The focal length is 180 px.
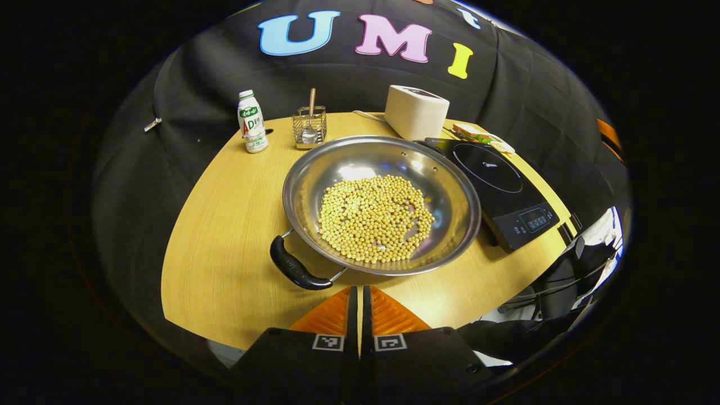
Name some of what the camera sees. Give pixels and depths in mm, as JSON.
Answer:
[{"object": "wooden table", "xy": [225, 225], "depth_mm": 247}]

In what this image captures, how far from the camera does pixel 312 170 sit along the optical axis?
0.903ft

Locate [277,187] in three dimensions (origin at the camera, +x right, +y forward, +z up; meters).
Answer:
(-0.168, 0.322, 0.041)

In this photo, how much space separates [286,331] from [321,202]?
0.226m

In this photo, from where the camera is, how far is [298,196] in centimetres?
24.0

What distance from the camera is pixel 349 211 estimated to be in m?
0.271

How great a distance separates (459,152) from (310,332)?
45.4cm

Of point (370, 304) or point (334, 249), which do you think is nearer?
point (370, 304)

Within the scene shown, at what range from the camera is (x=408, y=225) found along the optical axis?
0.261 metres

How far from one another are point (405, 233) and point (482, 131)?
0.833 metres

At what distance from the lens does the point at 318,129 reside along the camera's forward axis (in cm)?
39.5

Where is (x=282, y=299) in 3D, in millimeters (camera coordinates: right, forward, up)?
(-102, 182, -132)

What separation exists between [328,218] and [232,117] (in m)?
0.721

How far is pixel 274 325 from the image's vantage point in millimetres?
153

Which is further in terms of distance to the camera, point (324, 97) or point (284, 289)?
point (324, 97)

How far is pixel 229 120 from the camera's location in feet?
1.704

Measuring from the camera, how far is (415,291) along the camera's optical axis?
20.4 centimetres

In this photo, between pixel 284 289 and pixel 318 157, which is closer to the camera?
pixel 284 289
